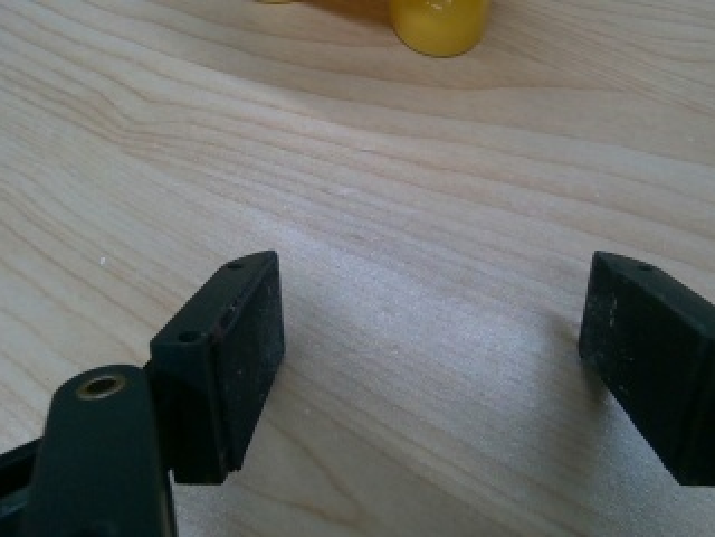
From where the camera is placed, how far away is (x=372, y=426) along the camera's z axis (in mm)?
98

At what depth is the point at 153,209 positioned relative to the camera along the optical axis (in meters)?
0.128

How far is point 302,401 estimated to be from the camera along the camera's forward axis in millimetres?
101

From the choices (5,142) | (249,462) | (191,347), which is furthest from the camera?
(5,142)

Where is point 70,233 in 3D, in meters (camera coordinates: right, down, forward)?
(-0.071, -0.009, 0.126)

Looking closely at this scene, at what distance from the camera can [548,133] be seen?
0.132 metres

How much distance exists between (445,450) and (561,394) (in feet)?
0.089

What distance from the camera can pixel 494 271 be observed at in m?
0.113

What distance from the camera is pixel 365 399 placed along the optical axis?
101mm

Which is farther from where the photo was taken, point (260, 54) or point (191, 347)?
point (260, 54)

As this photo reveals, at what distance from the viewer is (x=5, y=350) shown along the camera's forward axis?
0.367ft

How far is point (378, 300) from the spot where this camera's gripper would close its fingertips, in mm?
12

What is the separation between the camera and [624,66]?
143 mm

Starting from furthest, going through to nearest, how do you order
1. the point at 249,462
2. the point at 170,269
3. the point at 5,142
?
the point at 5,142 → the point at 170,269 → the point at 249,462

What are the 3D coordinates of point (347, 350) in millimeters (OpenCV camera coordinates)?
(-2, 18, 106)

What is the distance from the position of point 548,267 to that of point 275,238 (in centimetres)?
6.6

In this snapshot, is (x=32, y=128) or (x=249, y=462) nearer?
(x=249, y=462)

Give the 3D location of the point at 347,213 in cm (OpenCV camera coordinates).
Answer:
(-0.2, -1.4, 12.3)

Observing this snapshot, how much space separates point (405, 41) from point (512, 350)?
102mm

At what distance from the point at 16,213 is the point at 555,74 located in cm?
15.4

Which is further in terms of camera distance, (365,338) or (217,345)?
(365,338)

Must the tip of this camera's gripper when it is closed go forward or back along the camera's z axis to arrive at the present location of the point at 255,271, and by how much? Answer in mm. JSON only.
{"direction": "back", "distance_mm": 29}

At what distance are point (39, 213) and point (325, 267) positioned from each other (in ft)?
0.249

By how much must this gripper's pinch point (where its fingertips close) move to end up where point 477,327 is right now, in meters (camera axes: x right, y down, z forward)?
(0.010, 0.007, -0.005)

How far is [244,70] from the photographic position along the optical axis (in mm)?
151

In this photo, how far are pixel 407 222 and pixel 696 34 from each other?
4.72 inches

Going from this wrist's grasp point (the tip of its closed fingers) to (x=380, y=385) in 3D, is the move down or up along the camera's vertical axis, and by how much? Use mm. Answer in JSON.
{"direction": "down", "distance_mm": 18}
